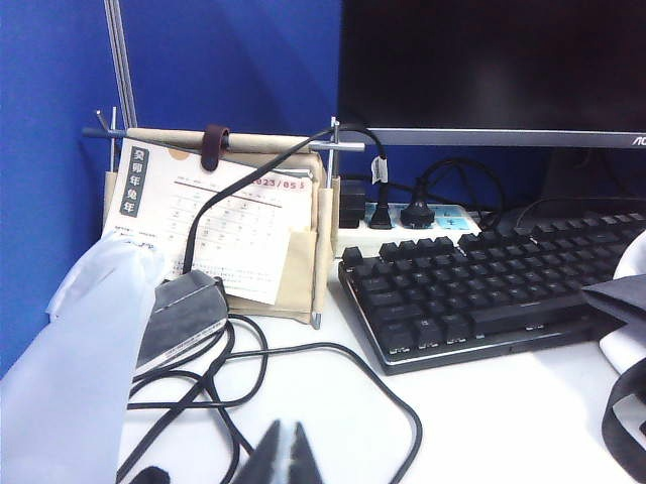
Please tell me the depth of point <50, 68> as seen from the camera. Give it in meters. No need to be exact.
The depth is 0.32 m.
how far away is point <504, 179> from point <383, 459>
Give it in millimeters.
I get 417 mm.
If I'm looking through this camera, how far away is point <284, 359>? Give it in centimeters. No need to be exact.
About 36 cm.
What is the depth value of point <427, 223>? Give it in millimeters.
That's 517 mm.
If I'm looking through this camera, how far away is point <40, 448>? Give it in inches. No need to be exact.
Estimated at 10 in.
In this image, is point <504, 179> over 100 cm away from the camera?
nope
